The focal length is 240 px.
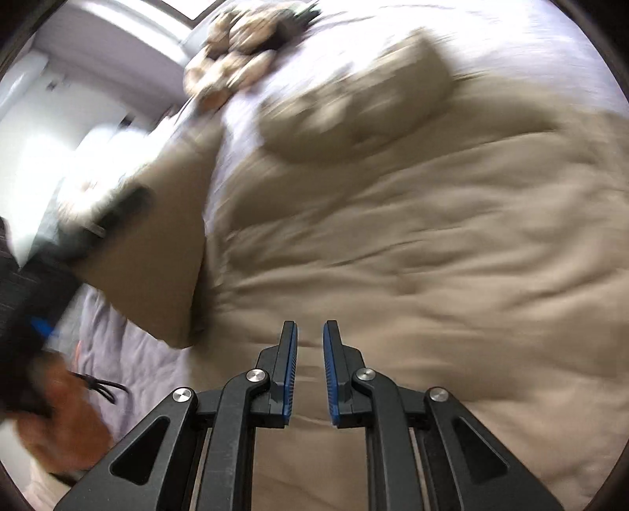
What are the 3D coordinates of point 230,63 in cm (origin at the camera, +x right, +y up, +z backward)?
(-25.6, 65.3, -55.1)

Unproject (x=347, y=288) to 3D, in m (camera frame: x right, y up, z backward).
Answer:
(0.030, -0.018, -0.193)

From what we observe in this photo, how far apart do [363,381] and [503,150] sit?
0.668ft

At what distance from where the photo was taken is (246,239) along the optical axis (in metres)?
0.265

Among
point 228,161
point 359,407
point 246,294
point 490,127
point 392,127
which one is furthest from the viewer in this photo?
point 228,161

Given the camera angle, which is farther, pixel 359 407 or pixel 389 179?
pixel 389 179

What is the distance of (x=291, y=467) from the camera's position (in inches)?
5.62

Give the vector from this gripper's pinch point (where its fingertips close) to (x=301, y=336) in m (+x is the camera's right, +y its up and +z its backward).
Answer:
(-0.008, -0.021, -0.064)

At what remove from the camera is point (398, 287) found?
168 millimetres

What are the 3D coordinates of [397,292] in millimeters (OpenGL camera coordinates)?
(63, -19, -167)

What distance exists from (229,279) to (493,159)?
28.7 centimetres

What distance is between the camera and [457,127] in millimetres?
162

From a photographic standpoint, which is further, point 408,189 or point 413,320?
point 408,189

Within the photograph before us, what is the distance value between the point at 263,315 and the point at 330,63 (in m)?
0.470

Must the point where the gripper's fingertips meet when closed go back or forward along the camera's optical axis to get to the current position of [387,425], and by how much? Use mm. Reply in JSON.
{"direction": "back", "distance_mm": 77}

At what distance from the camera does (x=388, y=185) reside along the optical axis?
19.9 cm

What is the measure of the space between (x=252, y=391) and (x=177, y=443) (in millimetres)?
31

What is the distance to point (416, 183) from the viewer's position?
0.602ft

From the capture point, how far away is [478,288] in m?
0.130

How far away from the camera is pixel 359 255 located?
19.9cm

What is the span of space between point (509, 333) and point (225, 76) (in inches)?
34.49

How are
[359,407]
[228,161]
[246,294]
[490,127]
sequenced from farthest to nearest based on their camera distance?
[228,161] > [246,294] > [490,127] > [359,407]

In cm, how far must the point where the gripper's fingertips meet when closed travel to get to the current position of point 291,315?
8.0

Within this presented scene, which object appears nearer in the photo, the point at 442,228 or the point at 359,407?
the point at 359,407

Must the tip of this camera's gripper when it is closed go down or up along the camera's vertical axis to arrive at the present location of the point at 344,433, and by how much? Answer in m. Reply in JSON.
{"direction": "down", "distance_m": 0.077}

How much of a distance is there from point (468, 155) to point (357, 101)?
119 millimetres

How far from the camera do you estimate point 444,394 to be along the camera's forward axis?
61mm
